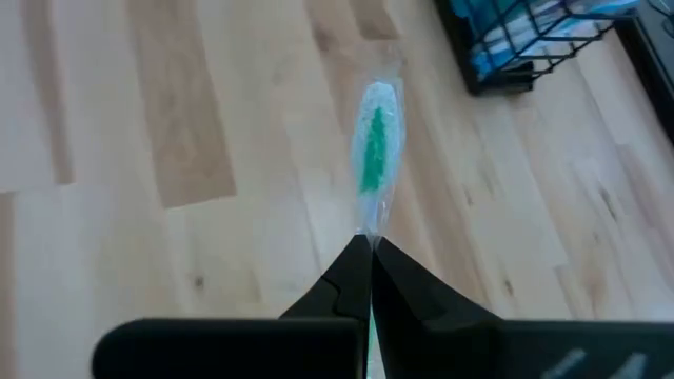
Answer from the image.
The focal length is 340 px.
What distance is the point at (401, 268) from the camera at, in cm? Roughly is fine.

I'd say 8 centimeters.

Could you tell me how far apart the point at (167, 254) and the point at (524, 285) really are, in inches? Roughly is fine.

Close to 11 inches.

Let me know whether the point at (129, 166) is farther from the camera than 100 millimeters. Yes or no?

yes

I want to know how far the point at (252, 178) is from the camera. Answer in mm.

Around 233 millimeters.

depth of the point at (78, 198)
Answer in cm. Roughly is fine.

Looks like 20 centimeters.

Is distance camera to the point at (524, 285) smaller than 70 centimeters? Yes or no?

yes

